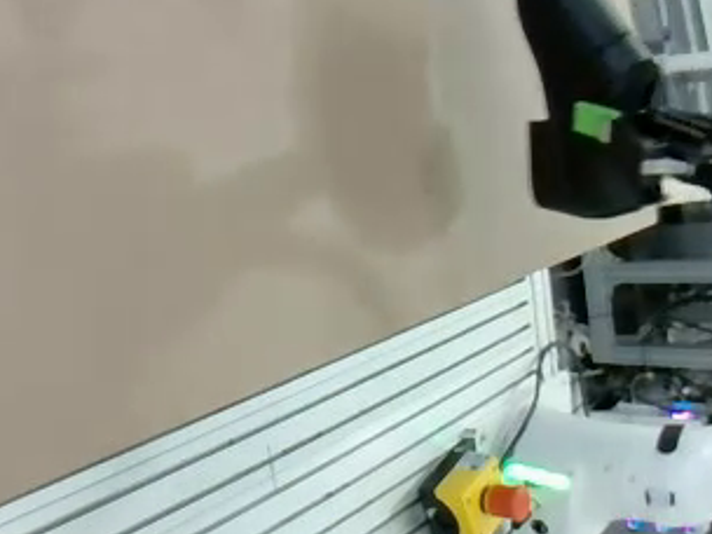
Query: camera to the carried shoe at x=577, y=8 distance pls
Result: 58.7 cm
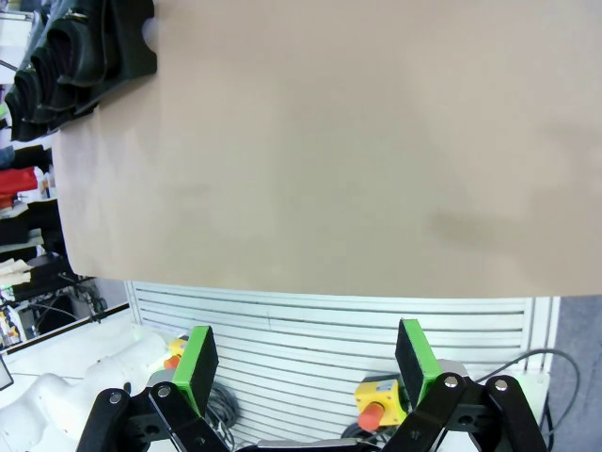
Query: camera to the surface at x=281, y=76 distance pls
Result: 40.5 cm
